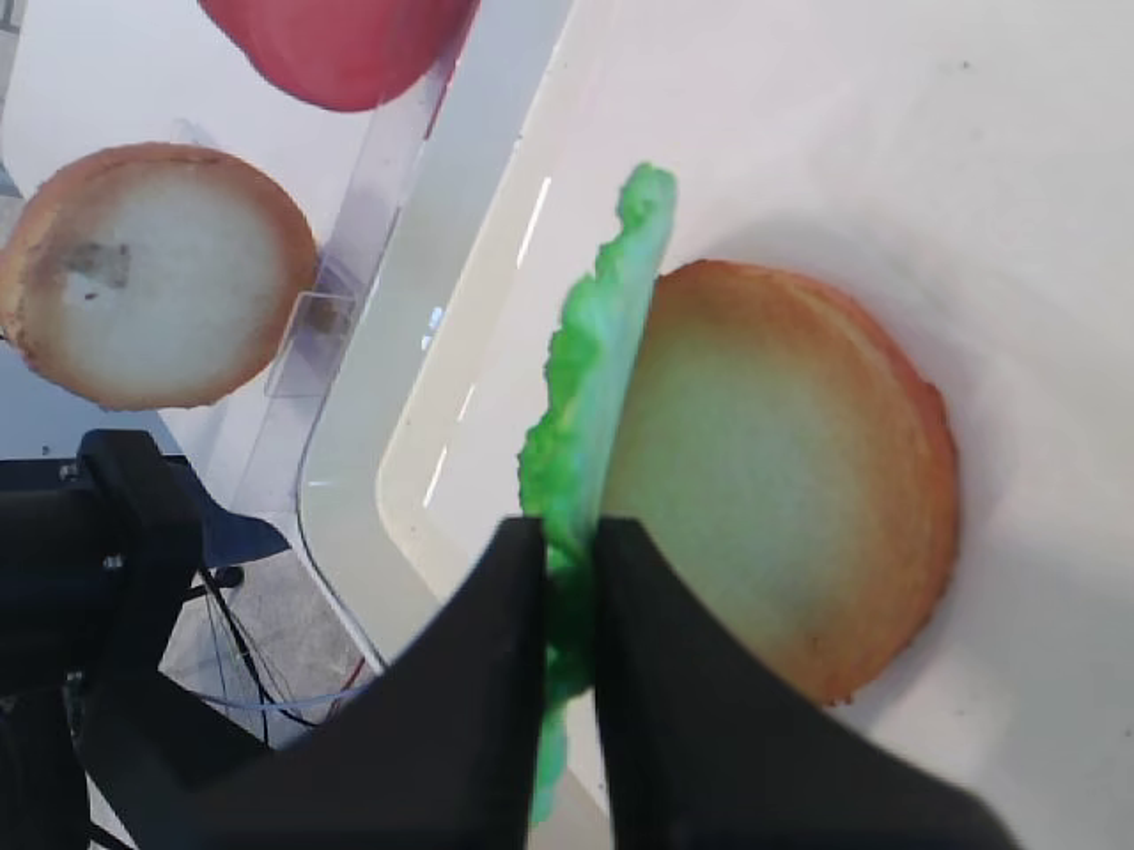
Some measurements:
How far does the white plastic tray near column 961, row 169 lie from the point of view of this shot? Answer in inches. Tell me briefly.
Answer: The depth is 6.8 inches.
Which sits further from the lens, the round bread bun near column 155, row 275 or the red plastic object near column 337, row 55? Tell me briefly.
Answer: That would be the round bread bun.
